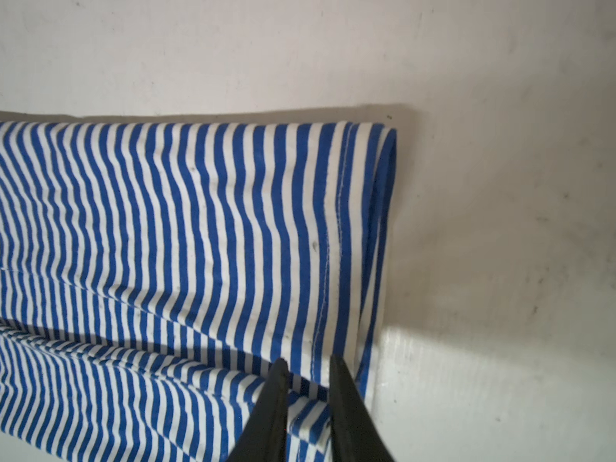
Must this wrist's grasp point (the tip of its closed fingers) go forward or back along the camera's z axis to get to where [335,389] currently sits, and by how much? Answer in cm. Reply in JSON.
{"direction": "back", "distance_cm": 2.1}

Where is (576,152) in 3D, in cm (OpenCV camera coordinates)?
(9.2, -2.5, 8.8)

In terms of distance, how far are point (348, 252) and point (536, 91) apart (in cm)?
8.2

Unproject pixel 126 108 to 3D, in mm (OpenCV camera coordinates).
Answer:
(-89, -57, 125)

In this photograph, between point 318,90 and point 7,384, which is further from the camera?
point 7,384

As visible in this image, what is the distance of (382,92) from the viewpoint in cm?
9.8

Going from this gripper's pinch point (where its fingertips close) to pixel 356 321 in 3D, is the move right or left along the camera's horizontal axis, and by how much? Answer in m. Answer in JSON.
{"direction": "right", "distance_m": 0.021}

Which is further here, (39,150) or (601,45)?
(39,150)

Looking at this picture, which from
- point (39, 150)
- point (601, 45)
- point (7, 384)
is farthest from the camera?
point (7, 384)

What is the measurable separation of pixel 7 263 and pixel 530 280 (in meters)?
0.28

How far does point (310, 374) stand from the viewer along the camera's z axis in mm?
112

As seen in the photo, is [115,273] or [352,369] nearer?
[352,369]

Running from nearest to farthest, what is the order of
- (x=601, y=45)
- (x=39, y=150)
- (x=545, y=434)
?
(x=601, y=45), (x=545, y=434), (x=39, y=150)

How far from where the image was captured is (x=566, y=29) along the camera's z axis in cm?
8.2

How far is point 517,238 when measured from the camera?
0.10m

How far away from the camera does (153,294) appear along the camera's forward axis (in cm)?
13.5

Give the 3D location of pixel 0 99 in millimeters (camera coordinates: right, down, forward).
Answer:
(-176, -70, 145)

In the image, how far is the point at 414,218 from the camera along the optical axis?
0.345 ft

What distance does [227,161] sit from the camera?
0.11 meters

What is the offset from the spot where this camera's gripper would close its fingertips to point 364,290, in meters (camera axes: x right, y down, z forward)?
(0.024, -0.026, 0.011)

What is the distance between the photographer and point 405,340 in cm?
11.6

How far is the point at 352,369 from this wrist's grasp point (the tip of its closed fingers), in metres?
0.02

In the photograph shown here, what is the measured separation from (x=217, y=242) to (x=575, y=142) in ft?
0.46

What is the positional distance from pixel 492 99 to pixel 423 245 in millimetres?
54

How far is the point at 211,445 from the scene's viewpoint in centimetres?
15.1

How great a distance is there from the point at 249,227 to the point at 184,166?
0.125 feet
